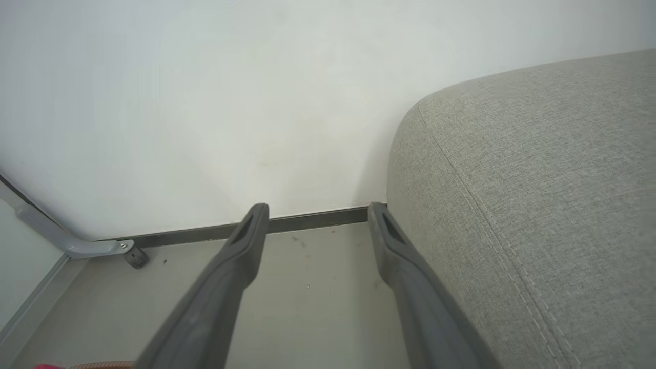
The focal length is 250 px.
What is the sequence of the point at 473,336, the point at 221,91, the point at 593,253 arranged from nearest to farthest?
1. the point at 473,336
2. the point at 593,253
3. the point at 221,91

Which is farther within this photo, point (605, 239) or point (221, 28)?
point (221, 28)

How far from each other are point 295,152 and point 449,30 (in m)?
0.32

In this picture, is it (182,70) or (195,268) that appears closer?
(182,70)

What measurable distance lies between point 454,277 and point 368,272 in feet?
1.19

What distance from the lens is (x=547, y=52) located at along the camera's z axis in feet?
1.18

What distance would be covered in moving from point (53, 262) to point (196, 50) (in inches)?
28.35

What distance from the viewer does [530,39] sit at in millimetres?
351

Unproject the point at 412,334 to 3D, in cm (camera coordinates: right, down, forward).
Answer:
(2.2, 3.5, 6.6)

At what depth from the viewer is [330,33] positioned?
0.36 metres

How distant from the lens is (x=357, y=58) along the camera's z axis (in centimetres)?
38.2

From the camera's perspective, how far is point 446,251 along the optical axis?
20.7 centimetres

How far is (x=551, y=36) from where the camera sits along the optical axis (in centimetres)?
34.5

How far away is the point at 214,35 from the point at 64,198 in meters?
0.60

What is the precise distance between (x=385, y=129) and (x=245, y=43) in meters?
0.27

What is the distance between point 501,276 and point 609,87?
0.740ft

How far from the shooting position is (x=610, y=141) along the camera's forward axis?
17.2cm

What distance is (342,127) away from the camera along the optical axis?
46.1cm

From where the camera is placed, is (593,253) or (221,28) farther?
(221,28)

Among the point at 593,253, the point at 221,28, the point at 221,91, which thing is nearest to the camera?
the point at 593,253

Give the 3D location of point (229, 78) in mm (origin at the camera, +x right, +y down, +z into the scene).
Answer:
(-163, -204, 410)

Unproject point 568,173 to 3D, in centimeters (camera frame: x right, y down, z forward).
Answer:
(16.3, -2.0, 16.7)

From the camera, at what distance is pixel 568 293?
12.7 cm
